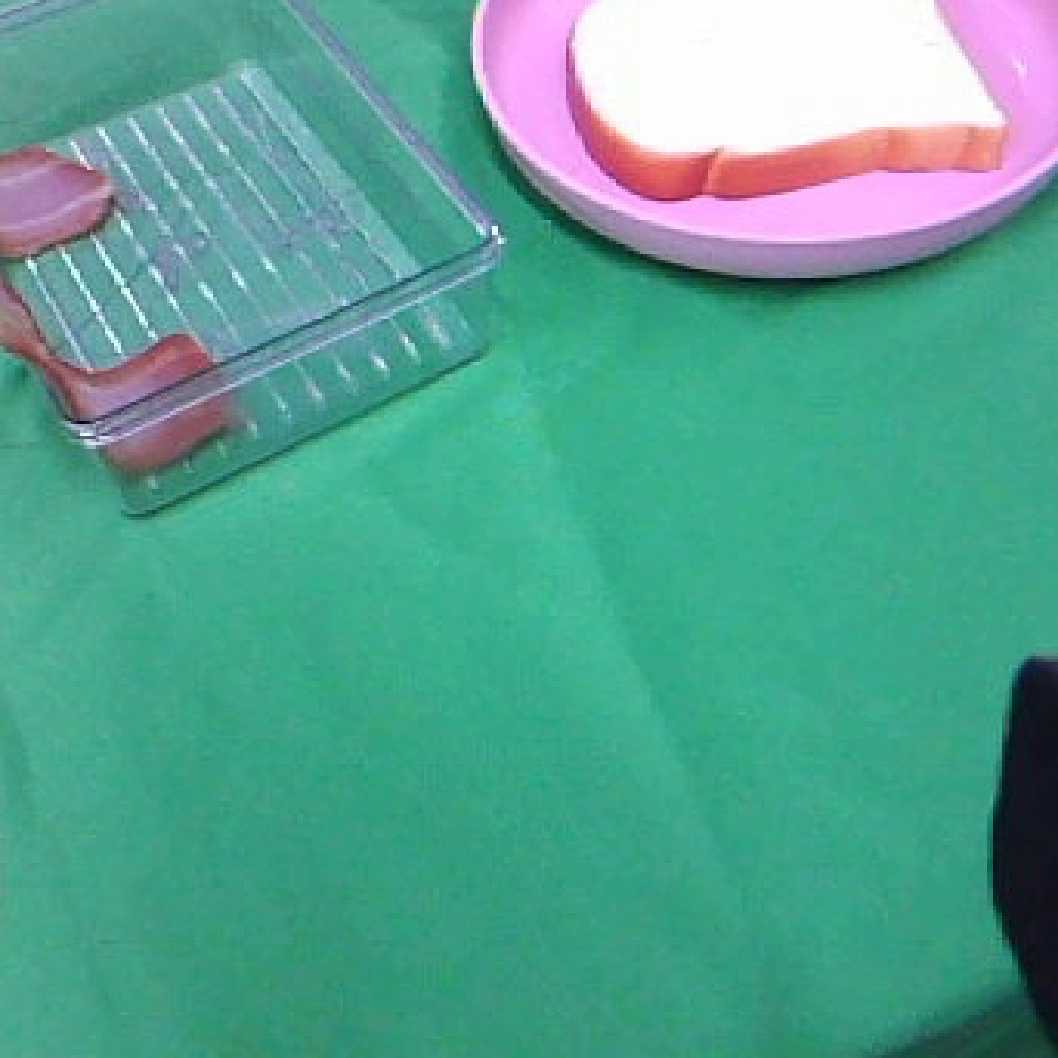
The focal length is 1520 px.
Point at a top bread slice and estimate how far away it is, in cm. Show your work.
Pixel: (796, 69)
Edges: (569, 94), (963, 49)
Span in the image = sqrt((963 - 569)^2 + (94 - 49)^2) = 397 px
Physical span ≈ 13.2 cm
Depth = focal length * physical span / span in the image = 1520 * 13.2 / 397 = 50.5 cm
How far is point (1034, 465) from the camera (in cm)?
43.2
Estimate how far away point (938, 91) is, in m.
0.500
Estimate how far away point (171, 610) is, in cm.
41.6
